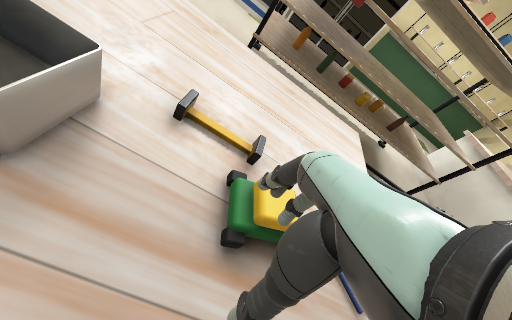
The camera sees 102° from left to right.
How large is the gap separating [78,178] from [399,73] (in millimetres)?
6388

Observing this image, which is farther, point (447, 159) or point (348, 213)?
point (447, 159)

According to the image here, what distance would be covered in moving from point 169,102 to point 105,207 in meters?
0.199

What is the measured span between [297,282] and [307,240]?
0.022 metres

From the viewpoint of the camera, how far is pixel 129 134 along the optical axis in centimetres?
28.6

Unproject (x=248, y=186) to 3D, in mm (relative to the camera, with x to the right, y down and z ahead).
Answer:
(-11, 39, 308)

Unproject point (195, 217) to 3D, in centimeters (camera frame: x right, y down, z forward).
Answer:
(-7.9, 7.6, 27.3)

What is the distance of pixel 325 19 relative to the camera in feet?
6.874

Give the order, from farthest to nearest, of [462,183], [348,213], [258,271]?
[462,183] → [258,271] → [348,213]

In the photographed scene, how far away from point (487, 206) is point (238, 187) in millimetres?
3754

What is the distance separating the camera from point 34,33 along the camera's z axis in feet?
0.805

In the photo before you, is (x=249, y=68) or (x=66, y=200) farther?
(x=249, y=68)

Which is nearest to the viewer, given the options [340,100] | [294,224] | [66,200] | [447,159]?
[294,224]

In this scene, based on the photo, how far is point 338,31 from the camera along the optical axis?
213.7cm

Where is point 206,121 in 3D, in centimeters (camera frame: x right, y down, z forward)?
(-8.6, -6.7, 36.2)

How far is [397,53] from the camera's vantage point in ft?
15.607

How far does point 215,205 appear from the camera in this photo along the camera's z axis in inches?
11.75

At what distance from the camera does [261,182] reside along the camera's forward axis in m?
0.209

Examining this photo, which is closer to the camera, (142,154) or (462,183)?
(142,154)

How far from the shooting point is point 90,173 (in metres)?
0.236

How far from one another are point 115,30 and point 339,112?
3290 millimetres

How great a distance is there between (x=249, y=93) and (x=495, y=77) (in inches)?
115.35

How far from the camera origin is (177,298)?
21.7 cm
